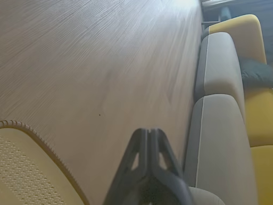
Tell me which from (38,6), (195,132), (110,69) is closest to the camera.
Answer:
(38,6)

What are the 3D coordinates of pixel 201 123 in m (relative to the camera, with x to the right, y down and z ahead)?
(0.432, 0.141, 1.704)

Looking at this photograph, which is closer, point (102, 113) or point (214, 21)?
point (102, 113)

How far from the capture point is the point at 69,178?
0.487 m

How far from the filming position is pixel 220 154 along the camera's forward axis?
1424 millimetres

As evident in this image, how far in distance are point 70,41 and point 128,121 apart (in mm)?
390

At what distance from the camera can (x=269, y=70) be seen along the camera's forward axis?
280.0 centimetres

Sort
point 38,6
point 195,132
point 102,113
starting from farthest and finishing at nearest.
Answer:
point 195,132 → point 102,113 → point 38,6

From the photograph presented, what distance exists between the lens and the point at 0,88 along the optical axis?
0.579 metres

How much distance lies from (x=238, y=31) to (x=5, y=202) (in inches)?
114.71

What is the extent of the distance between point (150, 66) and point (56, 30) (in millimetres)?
685

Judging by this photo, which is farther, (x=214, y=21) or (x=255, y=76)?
(x=214, y=21)

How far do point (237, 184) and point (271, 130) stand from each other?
1088mm

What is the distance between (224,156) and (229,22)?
6.747ft

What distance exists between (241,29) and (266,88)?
736 mm

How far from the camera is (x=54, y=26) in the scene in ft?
2.533

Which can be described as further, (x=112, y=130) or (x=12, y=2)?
(x=112, y=130)

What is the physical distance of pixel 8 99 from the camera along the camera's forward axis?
0.592m

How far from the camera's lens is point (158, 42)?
158.2 centimetres

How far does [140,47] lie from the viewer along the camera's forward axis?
4.316ft

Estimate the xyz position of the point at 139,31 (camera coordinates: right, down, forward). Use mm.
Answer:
(15, -368, 1346)

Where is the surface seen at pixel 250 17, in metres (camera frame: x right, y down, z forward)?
(1.283, -0.962, 2.841)

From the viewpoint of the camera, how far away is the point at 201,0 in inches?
141.77
